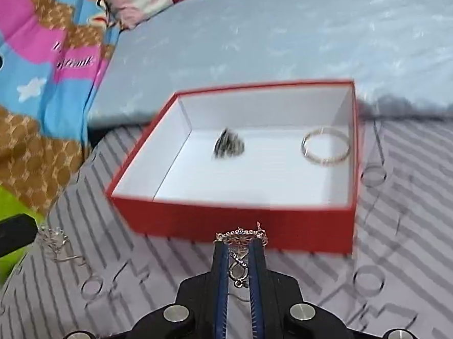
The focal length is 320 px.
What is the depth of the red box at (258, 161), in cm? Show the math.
Real size ≈ 24.8 cm
Endpoints: (129, 154), (357, 167)
Size in the image = sqrt((357 - 129)^2 + (167 - 154)^2) = 228 px
Depth = focal length * real size / size in the image = 320 * 24.8 / 228 = 34.8 cm
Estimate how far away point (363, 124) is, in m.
0.366
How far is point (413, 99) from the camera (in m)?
0.334
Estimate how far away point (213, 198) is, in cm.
34.2
